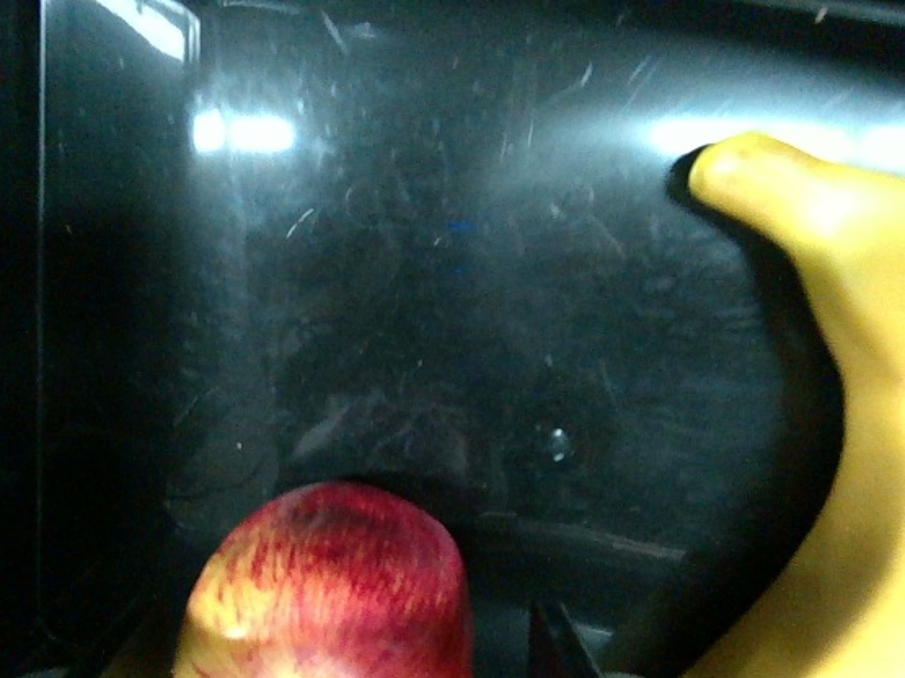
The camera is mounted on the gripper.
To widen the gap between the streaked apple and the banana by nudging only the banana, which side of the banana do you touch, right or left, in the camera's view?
Left

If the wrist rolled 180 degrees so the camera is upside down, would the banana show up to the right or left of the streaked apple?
Left

